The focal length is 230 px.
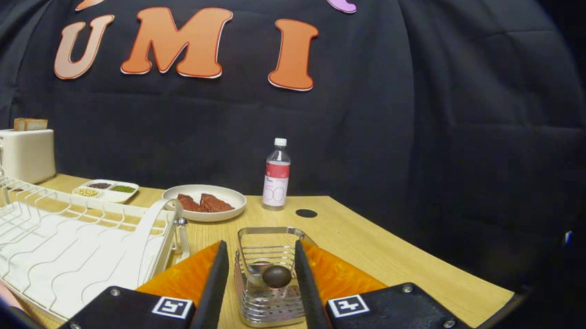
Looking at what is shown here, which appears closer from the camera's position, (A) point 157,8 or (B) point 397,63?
(A) point 157,8

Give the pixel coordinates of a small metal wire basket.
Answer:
[267, 280]

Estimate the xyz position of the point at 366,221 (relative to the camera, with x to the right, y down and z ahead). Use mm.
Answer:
(169, 147, 481)

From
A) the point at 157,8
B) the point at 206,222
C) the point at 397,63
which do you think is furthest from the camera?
the point at 397,63

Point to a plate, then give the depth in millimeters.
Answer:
(231,197), 525 millimeters

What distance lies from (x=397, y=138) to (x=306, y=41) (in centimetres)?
50.4

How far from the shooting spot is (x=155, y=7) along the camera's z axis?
489mm

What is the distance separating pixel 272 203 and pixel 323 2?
0.85 meters

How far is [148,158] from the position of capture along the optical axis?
1.923 ft

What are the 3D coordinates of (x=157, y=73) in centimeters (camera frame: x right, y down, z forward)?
(-40.3, -31.7, 54.9)

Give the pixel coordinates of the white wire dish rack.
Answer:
(52, 246)

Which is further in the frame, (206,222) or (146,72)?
(146,72)

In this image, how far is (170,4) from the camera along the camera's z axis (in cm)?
50.4

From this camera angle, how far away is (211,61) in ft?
1.94

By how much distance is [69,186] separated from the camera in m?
0.36

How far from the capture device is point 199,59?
578 millimetres

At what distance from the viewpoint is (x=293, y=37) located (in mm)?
651

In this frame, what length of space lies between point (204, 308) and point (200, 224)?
1.095ft

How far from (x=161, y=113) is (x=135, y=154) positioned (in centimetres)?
16.7

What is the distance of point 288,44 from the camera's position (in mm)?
649
